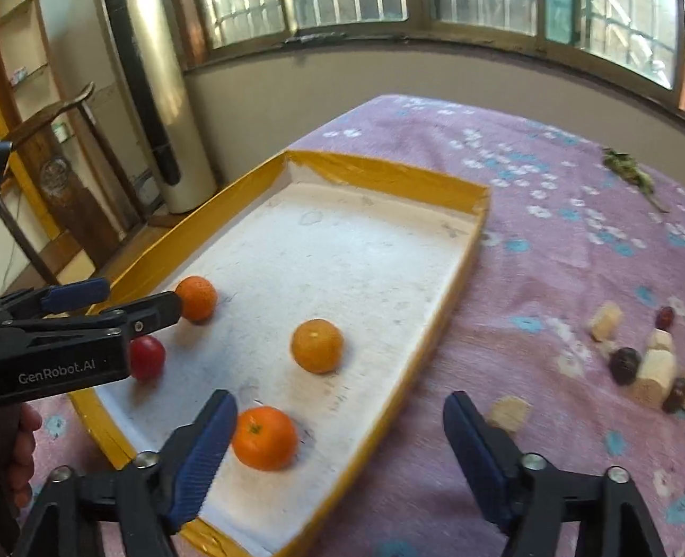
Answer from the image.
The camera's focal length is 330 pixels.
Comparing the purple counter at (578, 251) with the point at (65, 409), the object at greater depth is the purple counter at (578, 251).
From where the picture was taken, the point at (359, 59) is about 1.127 meters away.
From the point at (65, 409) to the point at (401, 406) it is 0.264 meters.
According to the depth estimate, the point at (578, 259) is 0.239 meters from the camera.
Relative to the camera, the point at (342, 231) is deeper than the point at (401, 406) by 0.119 meters.
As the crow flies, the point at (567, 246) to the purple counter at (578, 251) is 0.013 meters.
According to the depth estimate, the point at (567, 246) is 0.253 meters from the camera.
